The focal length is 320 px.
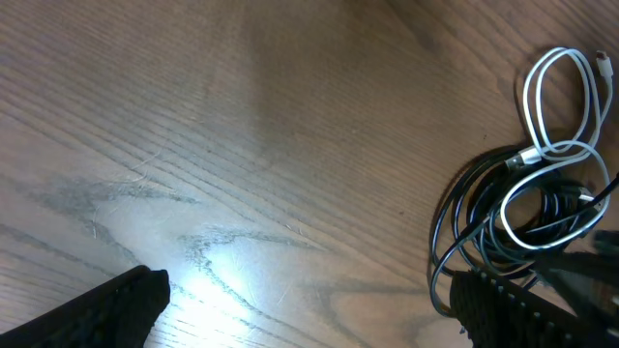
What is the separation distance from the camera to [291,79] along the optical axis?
9.12 inches

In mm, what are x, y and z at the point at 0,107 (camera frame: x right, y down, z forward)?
(-204, -44, 204)

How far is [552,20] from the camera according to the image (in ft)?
0.85

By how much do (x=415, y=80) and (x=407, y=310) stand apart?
8.00 inches

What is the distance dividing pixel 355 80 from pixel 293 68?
0.05 metres

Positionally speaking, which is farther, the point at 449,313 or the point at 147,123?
the point at 449,313

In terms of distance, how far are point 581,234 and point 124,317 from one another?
1.151 feet

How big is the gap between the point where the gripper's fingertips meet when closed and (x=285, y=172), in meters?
0.15

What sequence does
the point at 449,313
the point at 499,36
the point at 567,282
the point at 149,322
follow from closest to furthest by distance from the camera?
the point at 149,322
the point at 567,282
the point at 499,36
the point at 449,313

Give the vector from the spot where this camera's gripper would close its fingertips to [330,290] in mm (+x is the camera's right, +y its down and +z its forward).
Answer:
(17, 66, 174)

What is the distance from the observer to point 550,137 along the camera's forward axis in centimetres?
27.8

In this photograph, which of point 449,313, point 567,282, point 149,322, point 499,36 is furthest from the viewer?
point 449,313

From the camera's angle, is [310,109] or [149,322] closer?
[149,322]

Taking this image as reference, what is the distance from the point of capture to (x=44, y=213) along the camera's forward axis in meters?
0.22

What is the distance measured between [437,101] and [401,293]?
0.557ft

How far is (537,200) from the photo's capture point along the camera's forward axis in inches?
11.31

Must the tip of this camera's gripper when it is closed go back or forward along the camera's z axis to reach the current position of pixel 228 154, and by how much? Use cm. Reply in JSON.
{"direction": "forward", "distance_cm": 13.9}

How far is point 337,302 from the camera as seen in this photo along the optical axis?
10.75 inches

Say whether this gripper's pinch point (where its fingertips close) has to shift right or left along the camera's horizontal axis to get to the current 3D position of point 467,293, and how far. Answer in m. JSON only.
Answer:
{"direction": "right", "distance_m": 0.048}

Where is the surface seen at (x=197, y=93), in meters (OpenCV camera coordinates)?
(-0.081, -0.058, 0.223)

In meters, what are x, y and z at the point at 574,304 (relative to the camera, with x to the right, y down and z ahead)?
(0.170, 0.084, 0.201)

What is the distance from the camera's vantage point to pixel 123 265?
0.24 meters

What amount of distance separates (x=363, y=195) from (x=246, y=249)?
104mm

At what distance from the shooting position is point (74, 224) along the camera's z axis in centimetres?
22.5

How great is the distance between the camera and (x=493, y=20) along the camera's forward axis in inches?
9.81

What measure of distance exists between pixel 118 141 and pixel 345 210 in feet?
0.58
